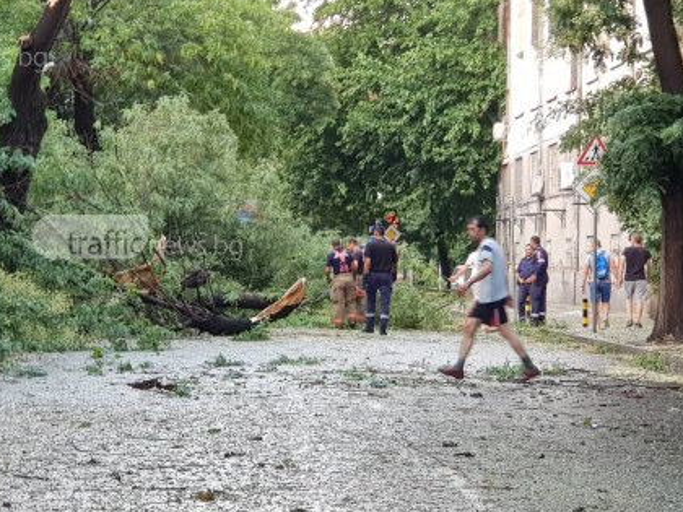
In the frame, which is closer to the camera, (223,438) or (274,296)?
(223,438)

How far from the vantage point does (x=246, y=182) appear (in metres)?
35.2

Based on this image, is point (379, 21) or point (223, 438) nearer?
point (223, 438)

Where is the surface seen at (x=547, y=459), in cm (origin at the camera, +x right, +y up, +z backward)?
(138, -136, -1145)

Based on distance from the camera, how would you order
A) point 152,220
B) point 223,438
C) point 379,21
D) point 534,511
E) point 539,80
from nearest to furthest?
point 534,511, point 223,438, point 152,220, point 539,80, point 379,21

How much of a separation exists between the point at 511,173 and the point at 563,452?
154ft

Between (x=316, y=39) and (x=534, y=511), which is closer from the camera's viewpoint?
(x=534, y=511)

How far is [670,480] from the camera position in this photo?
10.5 metres

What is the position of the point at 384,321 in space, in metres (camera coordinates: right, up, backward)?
(0.78, -1.18, -30.63)

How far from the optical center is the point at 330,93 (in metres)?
57.8

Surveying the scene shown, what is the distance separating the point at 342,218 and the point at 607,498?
53598 millimetres

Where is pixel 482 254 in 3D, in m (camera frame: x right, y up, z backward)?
(1.60, 0.02, -19.45)

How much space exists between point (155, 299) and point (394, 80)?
33209 mm

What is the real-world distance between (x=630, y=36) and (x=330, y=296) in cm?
944

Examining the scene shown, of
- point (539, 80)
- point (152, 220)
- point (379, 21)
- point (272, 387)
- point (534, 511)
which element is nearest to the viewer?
point (534, 511)

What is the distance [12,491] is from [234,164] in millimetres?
26393

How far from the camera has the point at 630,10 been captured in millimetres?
27790

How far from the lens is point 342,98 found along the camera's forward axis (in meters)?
60.9

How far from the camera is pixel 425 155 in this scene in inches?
2332

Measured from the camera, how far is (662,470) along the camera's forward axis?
10948mm

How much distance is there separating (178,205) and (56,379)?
13.3 metres

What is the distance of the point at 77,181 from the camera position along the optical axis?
28.6 metres

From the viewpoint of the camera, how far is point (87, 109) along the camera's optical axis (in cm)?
4280
